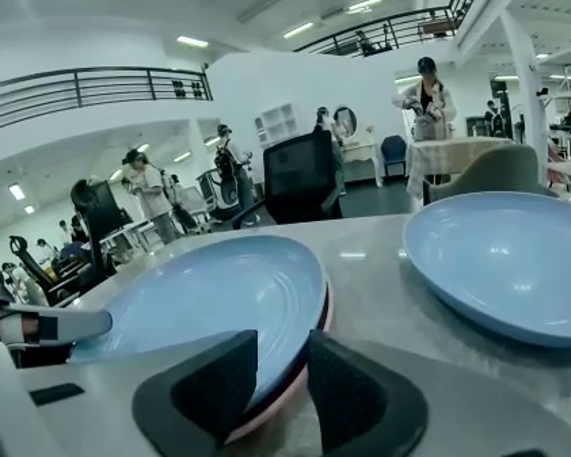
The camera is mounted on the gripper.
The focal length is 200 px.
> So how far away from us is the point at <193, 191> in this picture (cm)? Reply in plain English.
The point at <193, 191> lies at roughly 322.1cm from the camera.
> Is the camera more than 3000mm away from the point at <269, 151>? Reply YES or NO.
NO
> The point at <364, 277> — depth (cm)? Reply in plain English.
The point at <364, 277> appears at a camera distance of 20.2cm.
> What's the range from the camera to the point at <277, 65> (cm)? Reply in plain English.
The point at <277, 65> sits 325.1cm from the camera.
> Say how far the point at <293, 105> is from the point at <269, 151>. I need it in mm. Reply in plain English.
The direct distance between the point at <293, 105> and the point at <269, 151> works out to 2813mm.
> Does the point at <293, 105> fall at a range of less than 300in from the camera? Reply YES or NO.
YES
